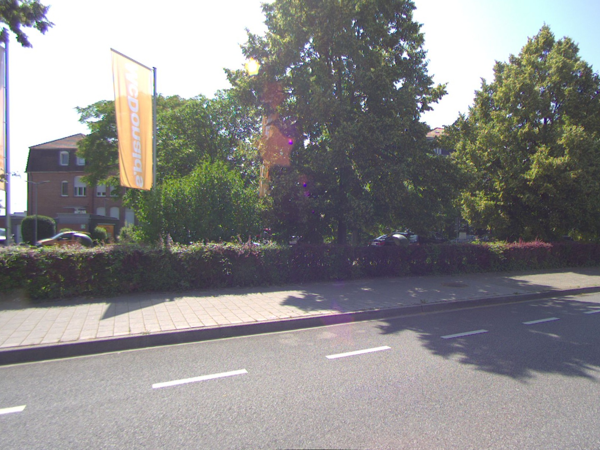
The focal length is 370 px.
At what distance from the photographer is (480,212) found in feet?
56.8

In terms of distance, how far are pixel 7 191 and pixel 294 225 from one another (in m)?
7.70

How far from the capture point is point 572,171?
14.3 meters

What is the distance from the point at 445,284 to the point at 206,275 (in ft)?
19.6

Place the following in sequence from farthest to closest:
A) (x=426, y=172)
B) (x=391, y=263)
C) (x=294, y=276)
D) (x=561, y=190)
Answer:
(x=561, y=190) > (x=426, y=172) > (x=391, y=263) > (x=294, y=276)

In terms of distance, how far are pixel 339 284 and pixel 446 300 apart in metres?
2.72

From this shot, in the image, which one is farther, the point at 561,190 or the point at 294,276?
the point at 561,190

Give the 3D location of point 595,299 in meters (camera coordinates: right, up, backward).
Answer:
(6.83, -1.67, -8.17)

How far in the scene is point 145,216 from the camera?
1016cm

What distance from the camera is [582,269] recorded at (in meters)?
13.6

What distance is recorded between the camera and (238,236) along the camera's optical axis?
10.8 metres

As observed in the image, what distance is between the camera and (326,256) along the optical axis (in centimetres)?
975

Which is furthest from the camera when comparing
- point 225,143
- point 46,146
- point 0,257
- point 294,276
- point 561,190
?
point 46,146

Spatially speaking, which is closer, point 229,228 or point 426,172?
point 229,228

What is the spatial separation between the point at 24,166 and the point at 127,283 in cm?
5935

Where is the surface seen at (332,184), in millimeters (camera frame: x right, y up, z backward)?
(983, 1158, -10979)

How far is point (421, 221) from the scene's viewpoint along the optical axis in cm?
1279

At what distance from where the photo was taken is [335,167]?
11.8 m

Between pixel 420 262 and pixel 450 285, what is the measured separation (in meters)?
2.01

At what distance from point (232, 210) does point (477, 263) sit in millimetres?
8477

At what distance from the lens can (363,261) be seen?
10447 millimetres

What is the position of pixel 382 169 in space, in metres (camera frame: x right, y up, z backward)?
(2.30, 1.48, -10.18)

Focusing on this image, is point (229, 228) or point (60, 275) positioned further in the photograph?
point (229, 228)
